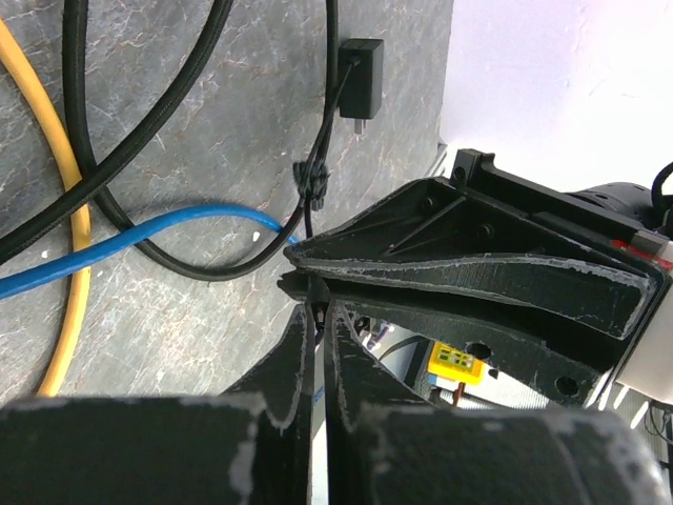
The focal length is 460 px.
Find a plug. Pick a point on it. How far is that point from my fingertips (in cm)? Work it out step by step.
Where the fingertips would meet: pixel (320, 310), depth ≈ 14.9 cm
Plug: pixel (361, 52), depth ≈ 31.6 cm
Forward = object depth - fingertip depth = 31.6 - 14.9 = 16.7 cm
Right of the fingertips ≈ 2.6 cm
Down from the fingertips ≈ -15.9 cm
Distance = √(forward² + right² + down²) = √(16.7² + 2.6² + (-15.9)²) = 23.2 cm
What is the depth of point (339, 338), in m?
0.106
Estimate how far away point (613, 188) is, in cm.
23.4
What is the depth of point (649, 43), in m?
0.544
